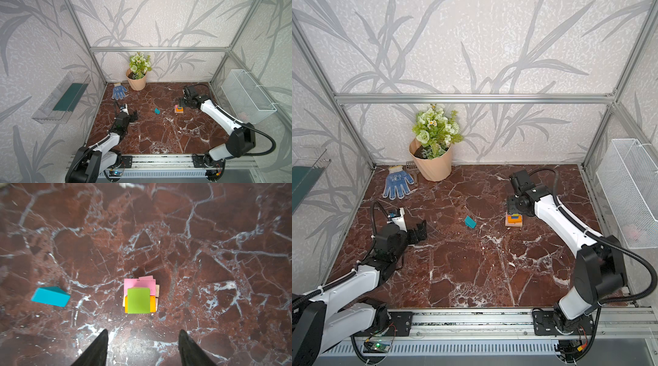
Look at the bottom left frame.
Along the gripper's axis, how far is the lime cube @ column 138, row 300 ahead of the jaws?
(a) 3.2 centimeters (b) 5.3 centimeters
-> (b) 5.3 centimeters
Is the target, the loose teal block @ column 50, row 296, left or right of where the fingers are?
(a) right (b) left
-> (b) left
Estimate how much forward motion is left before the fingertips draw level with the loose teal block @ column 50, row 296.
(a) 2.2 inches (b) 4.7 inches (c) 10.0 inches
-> (b) 4.7 inches
